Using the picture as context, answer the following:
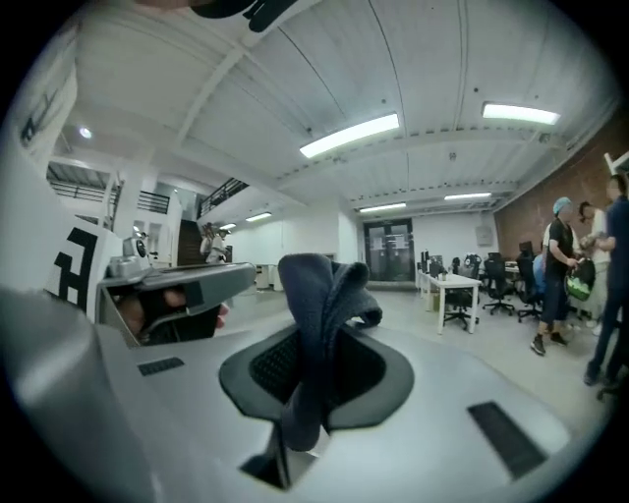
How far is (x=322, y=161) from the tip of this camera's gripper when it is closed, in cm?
283.7

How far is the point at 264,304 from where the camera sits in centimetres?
281.0

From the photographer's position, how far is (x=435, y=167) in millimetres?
2274

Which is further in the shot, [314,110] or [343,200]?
[343,200]

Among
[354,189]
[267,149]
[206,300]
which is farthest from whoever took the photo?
[354,189]

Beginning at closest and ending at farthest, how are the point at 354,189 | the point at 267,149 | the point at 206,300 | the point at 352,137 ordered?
1. the point at 206,300
2. the point at 352,137
3. the point at 267,149
4. the point at 354,189

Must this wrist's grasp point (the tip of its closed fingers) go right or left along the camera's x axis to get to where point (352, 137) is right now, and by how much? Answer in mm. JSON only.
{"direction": "right", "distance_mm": 387}

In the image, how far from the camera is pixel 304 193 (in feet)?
12.23

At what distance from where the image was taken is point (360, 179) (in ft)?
10.04

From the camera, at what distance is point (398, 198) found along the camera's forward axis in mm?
3558

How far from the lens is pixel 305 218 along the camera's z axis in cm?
415.7

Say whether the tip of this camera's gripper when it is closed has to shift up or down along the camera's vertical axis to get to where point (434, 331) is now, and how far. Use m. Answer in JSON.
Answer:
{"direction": "down", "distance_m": 1.277}

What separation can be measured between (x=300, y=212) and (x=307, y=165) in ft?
5.89

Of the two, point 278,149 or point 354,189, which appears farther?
point 354,189

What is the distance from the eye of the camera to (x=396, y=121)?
1.11 m

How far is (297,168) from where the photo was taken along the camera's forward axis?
2683mm

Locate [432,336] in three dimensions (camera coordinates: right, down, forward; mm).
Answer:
(1694, 1319, 1663)

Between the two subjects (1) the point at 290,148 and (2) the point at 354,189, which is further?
(2) the point at 354,189

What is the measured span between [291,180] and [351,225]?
2.31 metres

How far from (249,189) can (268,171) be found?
51.86 inches

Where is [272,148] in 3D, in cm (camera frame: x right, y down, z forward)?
(-74.4, -161.3, 209.6)

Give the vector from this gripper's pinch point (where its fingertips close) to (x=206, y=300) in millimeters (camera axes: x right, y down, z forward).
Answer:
(-78, -13, -12)

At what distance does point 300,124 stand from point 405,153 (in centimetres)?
180.4

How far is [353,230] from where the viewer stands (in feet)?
14.72

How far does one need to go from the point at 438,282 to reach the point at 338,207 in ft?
9.01

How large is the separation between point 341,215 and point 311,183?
3.803 feet

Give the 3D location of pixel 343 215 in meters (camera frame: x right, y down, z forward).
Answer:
(0.682, -0.866, 3.923)
